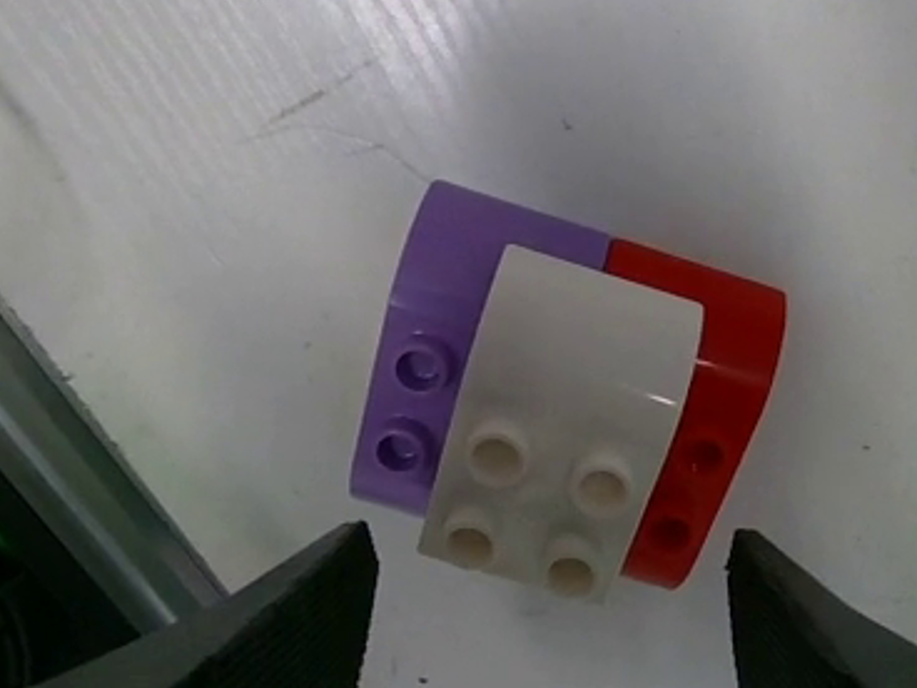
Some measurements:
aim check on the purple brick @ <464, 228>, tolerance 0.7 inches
No.

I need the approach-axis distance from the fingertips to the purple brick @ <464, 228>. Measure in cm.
3.9

